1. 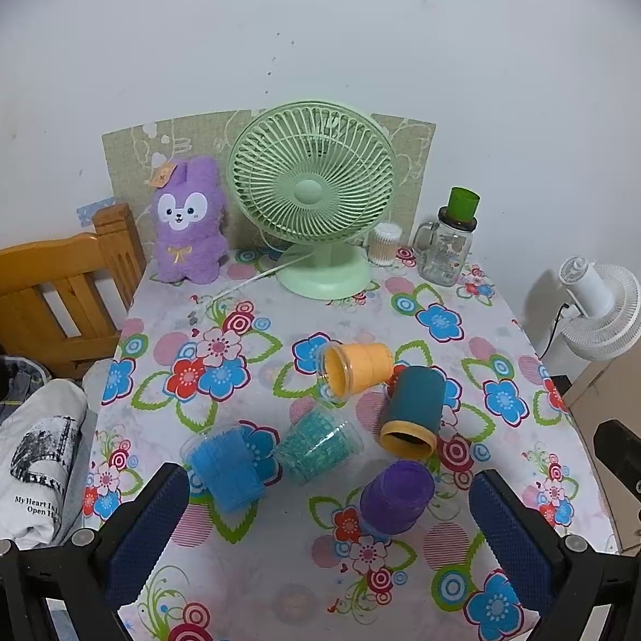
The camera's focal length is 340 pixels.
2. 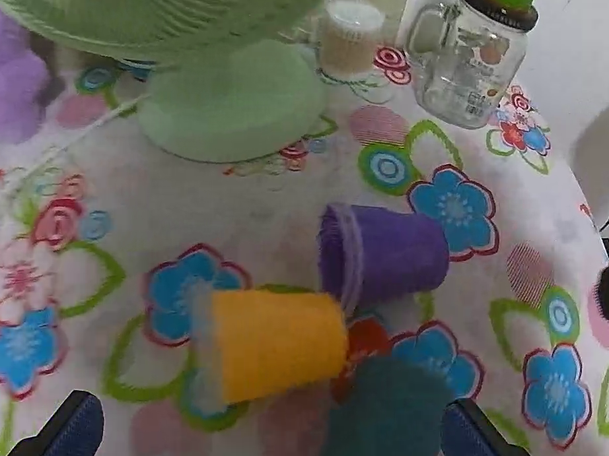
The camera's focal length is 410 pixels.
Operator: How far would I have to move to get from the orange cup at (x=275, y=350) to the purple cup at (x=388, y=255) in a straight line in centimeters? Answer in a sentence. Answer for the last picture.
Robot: Measured point to point, the orange cup at (x=275, y=350) and the purple cup at (x=388, y=255) are 9 cm apart.
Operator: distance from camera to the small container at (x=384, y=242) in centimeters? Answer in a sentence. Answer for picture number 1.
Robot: By my estimate, the small container at (x=384, y=242) is 60 cm from the camera.
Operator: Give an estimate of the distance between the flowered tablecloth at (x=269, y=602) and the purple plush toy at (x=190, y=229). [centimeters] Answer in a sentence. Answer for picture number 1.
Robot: Measured point to point, the flowered tablecloth at (x=269, y=602) and the purple plush toy at (x=190, y=229) are 54 cm apart.
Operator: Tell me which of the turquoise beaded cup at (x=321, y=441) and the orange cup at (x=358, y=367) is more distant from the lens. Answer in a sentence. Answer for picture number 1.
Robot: Measured from the camera, the farther of the turquoise beaded cup at (x=321, y=441) and the orange cup at (x=358, y=367) is the orange cup.
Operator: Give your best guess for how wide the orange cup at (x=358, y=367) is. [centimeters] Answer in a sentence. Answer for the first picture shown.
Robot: The orange cup at (x=358, y=367) has a width of 6 cm.
